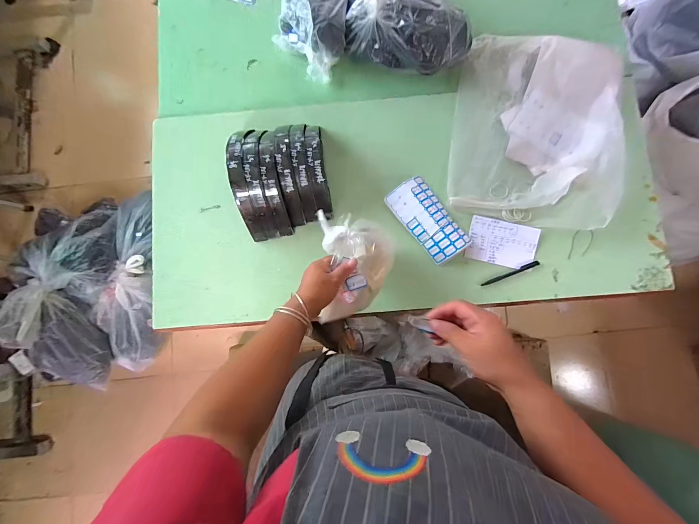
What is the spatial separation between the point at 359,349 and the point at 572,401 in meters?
1.00

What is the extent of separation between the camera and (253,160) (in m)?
0.60

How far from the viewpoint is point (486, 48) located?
0.70 meters

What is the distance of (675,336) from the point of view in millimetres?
1349

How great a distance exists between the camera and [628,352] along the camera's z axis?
140.3 centimetres

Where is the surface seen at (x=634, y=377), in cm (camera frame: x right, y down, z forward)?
(136.6, 55.5, 141.4)

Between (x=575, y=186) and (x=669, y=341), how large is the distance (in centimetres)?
131.1

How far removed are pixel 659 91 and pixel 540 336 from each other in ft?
3.61

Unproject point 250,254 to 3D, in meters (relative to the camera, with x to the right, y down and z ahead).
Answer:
(-0.237, -0.019, 0.710)

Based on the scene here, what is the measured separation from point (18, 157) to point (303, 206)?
5.996 feet

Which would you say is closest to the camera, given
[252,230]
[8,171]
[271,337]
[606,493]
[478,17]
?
[606,493]

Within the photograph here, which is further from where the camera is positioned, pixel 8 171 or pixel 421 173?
pixel 8 171

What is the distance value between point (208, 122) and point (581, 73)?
0.88 metres

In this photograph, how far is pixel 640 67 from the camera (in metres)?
1.16

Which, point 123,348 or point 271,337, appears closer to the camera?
point 271,337

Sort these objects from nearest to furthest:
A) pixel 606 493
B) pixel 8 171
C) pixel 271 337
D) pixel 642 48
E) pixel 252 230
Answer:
pixel 606 493
pixel 271 337
pixel 252 230
pixel 642 48
pixel 8 171

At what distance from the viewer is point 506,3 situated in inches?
30.61

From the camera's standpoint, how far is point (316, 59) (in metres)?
0.72

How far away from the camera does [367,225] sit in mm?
544

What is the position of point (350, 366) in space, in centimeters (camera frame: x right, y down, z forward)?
(0.2, 19.8, 55.6)

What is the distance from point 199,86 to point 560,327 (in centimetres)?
172.3

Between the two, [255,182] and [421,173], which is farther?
[421,173]

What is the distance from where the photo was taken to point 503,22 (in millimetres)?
800
